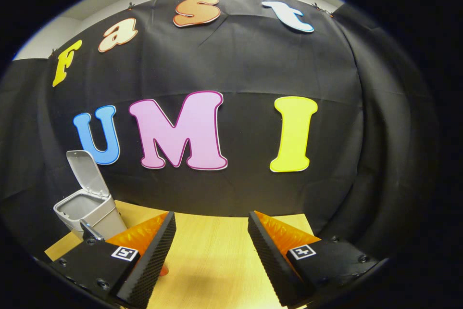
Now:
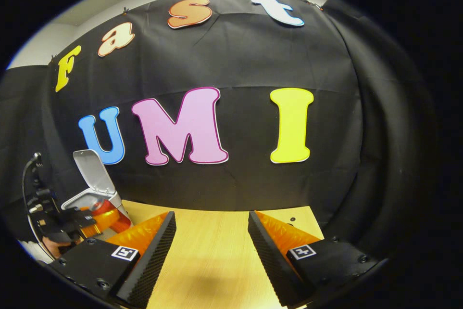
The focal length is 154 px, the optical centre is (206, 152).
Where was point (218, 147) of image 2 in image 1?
[218, 153]
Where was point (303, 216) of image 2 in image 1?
[297, 223]
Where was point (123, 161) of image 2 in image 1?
[117, 162]
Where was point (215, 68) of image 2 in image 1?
[220, 71]
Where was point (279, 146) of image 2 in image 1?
[279, 155]
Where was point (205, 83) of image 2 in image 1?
[208, 86]
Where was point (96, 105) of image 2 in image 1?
[93, 103]
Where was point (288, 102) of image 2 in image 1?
[291, 110]
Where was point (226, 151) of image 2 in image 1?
[225, 158]
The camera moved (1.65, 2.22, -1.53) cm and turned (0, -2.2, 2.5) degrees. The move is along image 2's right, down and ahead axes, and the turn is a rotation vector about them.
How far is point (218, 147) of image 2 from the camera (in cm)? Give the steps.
Same point in image 1: (218, 153)
Lens distortion: small
Corrected for the turn = (218, 153) rotated by (0, 2.2, -2.5) degrees = (224, 152)
Shift in x = 224 - 218 = 6 px, too small to triangulate
Depth ≈ 52.7 cm
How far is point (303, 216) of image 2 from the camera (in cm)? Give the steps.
Same point in image 1: (297, 223)
Lens distortion: too large to triangulate
Depth ≈ 51.6 cm
